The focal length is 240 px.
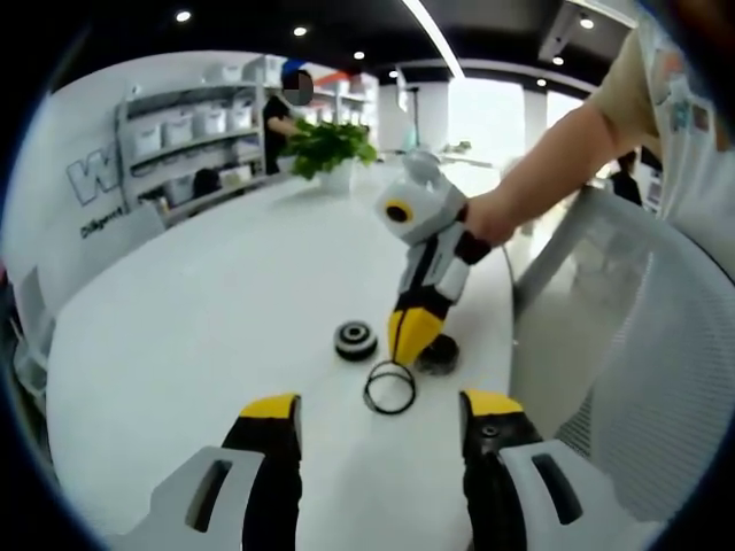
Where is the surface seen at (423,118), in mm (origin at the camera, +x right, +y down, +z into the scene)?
(1025, -3523, 4333)

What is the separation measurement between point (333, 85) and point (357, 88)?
0.810m

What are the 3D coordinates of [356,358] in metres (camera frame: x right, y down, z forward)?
(-0.018, 0.073, 0.227)

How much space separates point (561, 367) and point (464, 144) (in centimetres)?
455.1

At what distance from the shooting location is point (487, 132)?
3.950 m

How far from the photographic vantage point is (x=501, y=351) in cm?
22.8

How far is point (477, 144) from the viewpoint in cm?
416.0

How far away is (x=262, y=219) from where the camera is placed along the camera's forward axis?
65.5 cm

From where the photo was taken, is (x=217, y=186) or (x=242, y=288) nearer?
(x=242, y=288)

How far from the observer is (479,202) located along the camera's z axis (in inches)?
9.17

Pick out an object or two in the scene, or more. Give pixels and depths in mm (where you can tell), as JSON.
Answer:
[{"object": "rings", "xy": [391, 387]}, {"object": "potted plant", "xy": [327, 148], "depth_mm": 746}]

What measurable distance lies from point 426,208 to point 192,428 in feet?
1.003

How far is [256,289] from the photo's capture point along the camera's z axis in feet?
1.130

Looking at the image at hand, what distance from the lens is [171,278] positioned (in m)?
0.396

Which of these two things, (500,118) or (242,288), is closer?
(242,288)

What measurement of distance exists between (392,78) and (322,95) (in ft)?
7.454

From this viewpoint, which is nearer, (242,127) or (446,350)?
(446,350)

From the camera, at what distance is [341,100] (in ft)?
10.237
